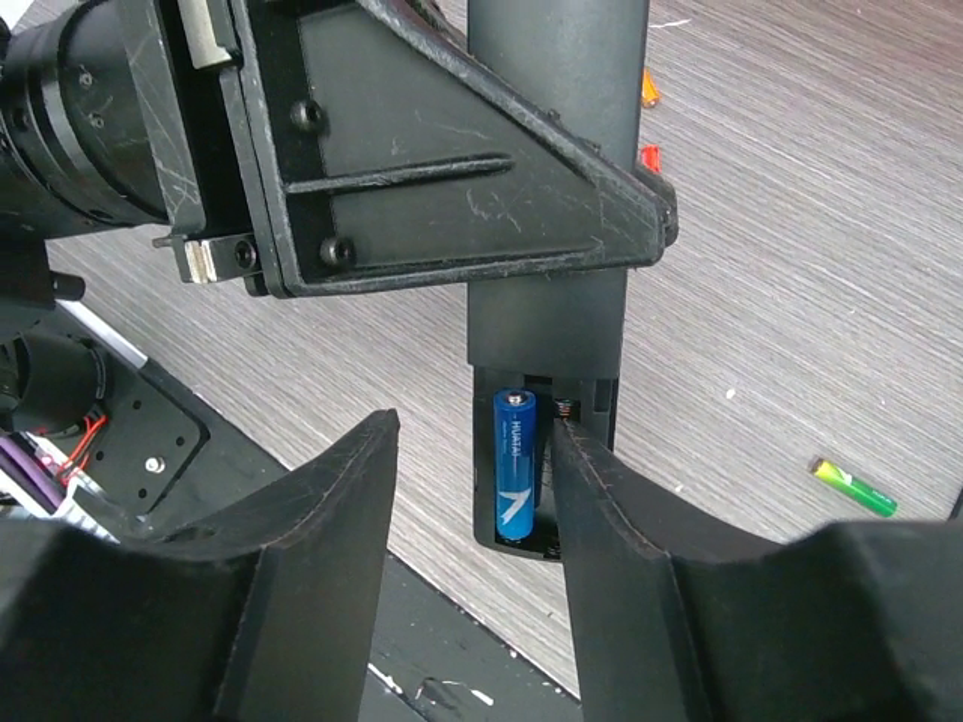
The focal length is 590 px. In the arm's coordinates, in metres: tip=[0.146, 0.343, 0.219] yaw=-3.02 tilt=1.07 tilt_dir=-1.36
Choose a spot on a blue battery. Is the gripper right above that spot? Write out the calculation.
Blue battery: pixel (515, 465)
Going straight down, the gripper lands at: (476, 432)
Error right in the picture ≈ 0.011 m
Error up in the picture ≈ -0.008 m
Picture right, in the arm's axes = (cos(yaw), sin(yaw)) = (cos(-3.02), sin(-3.02)) = (-0.993, -0.121)
Picture up, in the arm's axes = (-sin(yaw), cos(yaw)) = (0.121, -0.993)
Move = error right × picture right + error up × picture up = 0.011 × (-0.993, -0.121) + (-0.008) × (0.121, -0.993) = (-0.012, 0.007) m
New position = tip + move = (0.146, 0.343) + (-0.012, 0.007) = (0.134, 0.350) m
Length of the move = √((-0.012)² + 0.007²) = 0.014 m
Lined up (within 0.02 m)? 0.014 < 0.02, so yes
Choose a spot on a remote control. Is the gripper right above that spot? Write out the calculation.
Remote control: pixel (548, 325)
Going straight down, the gripper lands at: (476, 432)
Error right in the picture ≈ 0.020 m
Error up in the picture ≈ 0.024 m
Picture right, in the arm's axes = (cos(yaw), sin(yaw)) = (cos(-3.02), sin(-3.02)) = (-0.993, -0.121)
Picture up, in the arm's axes = (-sin(yaw), cos(yaw)) = (0.121, -0.993)
Move = error right × picture right + error up × picture up = 0.020 × (-0.993, -0.121) + 0.024 × (0.121, -0.993) = (-0.017, -0.026) m
New position = tip + move = (0.146, 0.343) + (-0.017, -0.026) = (0.129, 0.317) m
Length of the move = √((-0.017)² + (-0.026)²) = 0.031 m
Lined up (within 0.02 m)? 0.031 ≥ 0.02, so no
